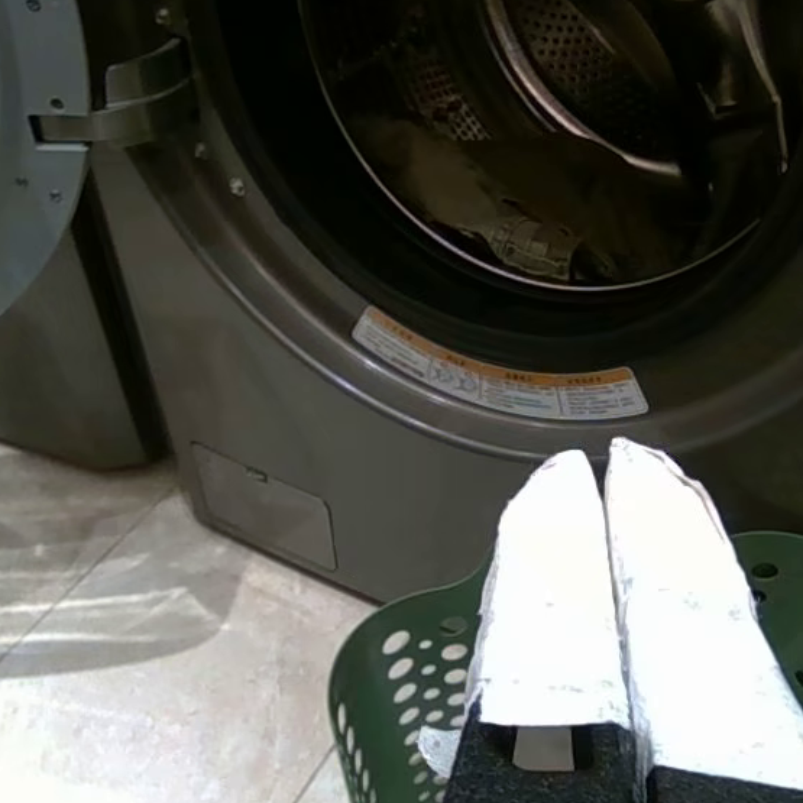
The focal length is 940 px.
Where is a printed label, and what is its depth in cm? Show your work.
Location: (549, 397)
Endpoints: (356, 340), (646, 409)
Span in the image = √((646 − 356)² + (409 − 340)²) = 298 px
Physical span ≈ 24.5 cm
Depth = focal length × physical span ÷ span in the image = 940 × 24.5 ÷ 298 = 77.3 cm
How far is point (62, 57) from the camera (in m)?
0.593
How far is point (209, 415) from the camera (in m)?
0.877
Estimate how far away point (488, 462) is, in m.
0.759
